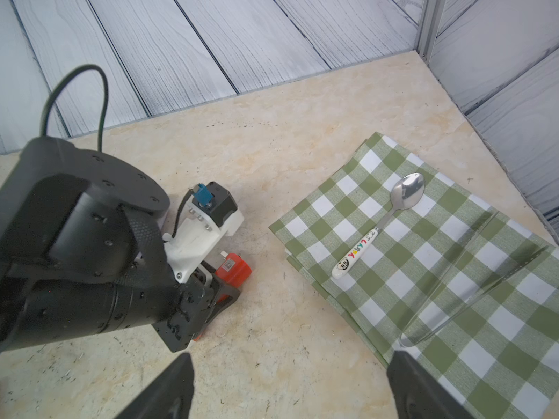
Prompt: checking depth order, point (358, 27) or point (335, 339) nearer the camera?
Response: point (335, 339)

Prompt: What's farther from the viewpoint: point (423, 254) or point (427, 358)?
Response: point (423, 254)

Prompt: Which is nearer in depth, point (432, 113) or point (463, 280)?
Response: point (463, 280)

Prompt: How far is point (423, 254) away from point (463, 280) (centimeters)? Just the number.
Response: 5

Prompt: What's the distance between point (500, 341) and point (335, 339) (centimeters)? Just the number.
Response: 16

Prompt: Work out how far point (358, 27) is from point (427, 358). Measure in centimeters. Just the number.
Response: 55

